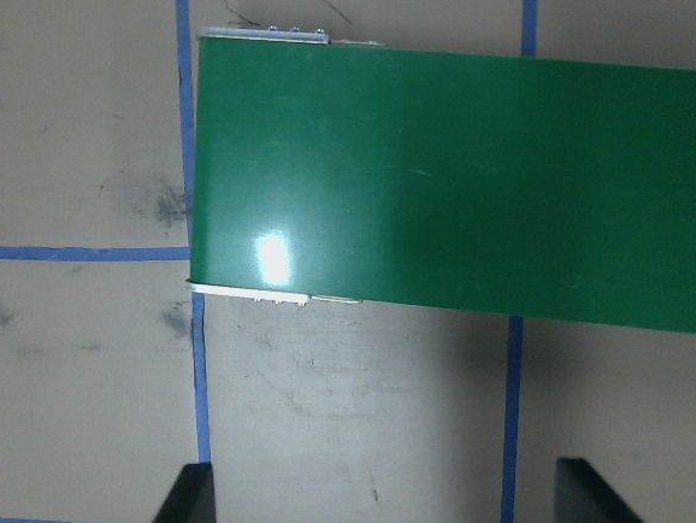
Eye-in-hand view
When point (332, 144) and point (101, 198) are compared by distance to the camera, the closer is point (332, 144).
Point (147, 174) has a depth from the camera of 42.8 cm.
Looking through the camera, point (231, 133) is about 35.0 cm away.
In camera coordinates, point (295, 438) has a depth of 44.8 cm.
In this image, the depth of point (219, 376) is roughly 44.6 cm.
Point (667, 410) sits 41.9 cm from the camera.
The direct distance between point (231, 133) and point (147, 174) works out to 11.3 cm.
